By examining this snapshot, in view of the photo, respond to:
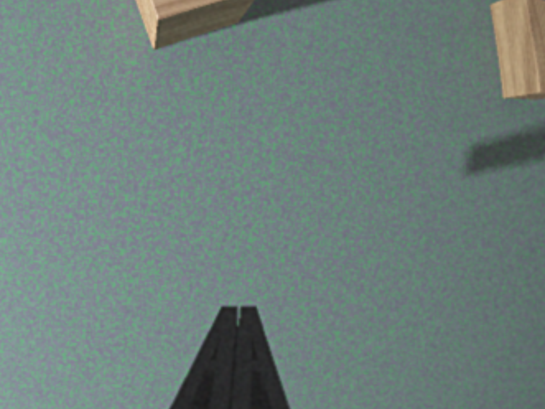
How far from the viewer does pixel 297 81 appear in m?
0.218

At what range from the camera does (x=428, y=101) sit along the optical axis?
247mm

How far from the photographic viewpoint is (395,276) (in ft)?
0.822

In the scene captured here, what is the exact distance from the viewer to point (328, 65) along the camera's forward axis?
222mm

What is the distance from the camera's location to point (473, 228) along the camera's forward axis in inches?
10.59

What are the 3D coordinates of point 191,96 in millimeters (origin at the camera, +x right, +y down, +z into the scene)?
(-41, -55, 201)

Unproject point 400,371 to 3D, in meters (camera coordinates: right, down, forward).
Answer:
(0.090, 0.119, 0.262)

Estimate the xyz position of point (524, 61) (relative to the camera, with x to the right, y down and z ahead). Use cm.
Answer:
(18.2, -9.8, 24.1)

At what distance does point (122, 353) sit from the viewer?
0.202 metres

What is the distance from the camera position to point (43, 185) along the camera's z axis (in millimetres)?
182

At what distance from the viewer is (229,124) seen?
8.21 inches

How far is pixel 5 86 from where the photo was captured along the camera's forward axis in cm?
17.0
